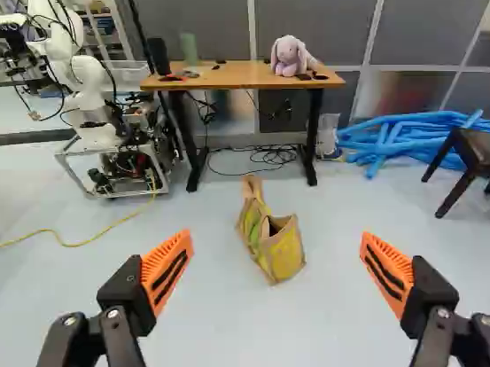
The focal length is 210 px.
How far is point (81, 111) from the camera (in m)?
1.040
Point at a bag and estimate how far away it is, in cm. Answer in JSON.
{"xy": [268, 243], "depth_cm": 86.3}
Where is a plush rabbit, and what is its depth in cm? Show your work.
Location: (291, 59)
Edges: (272, 69), (305, 46)
Size in the image = √((305 - 272)² + (69 - 46)²) = 40 px
Real size ≈ 21.1 cm
Depth = focal length × real size / size in the image = 210 × 21.1 / 40 = 110.8 cm
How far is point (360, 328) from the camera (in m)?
0.883
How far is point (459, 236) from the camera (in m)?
1.246
